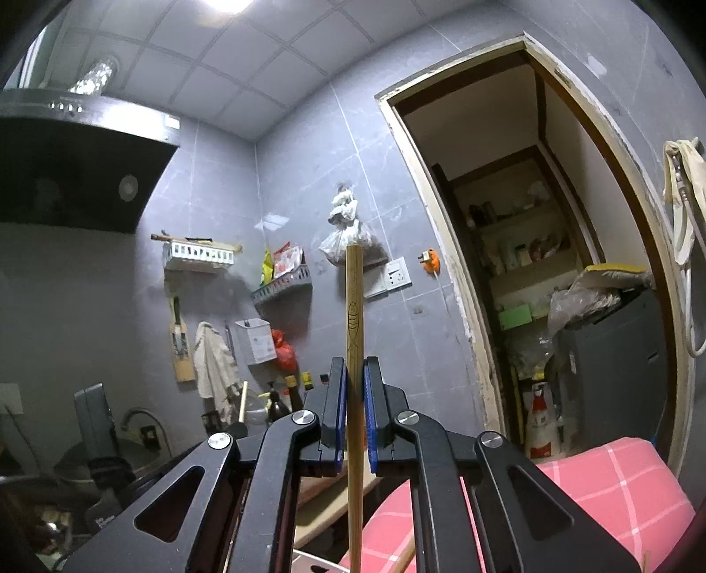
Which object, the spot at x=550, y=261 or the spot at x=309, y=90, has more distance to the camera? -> Of the pair the spot at x=550, y=261 and the spot at x=309, y=90, the one farther out is the spot at x=550, y=261.
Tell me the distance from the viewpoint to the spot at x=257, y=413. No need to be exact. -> The spot at x=257, y=413 lies at roughly 35 in from the camera.
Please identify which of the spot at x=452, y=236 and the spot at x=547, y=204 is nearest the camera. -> Between the spot at x=452, y=236 and the spot at x=547, y=204, the one that comes first in depth is the spot at x=452, y=236.
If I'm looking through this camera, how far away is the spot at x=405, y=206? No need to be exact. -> The z-distance from the camera to the spot at x=405, y=206 is 33 in.
